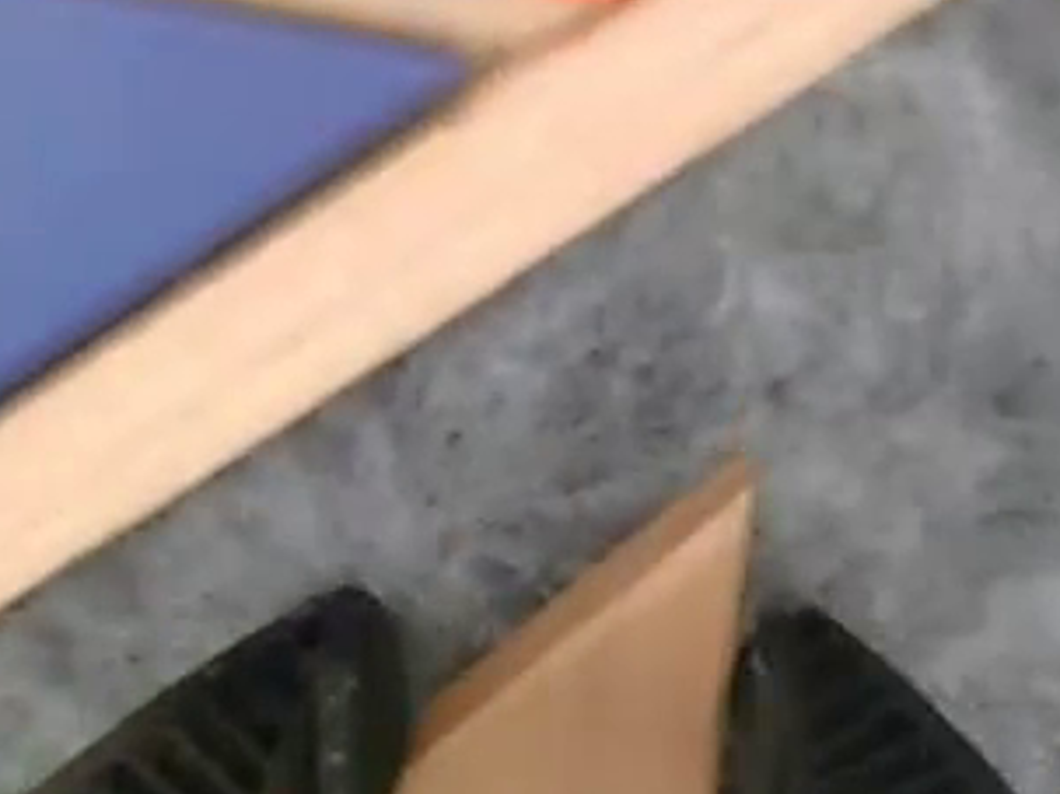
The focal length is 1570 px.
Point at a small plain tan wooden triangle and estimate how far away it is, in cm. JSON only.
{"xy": [557, 781], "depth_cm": 12.0}
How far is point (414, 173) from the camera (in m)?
0.102
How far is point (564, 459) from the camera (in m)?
0.115
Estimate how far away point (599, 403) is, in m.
0.113
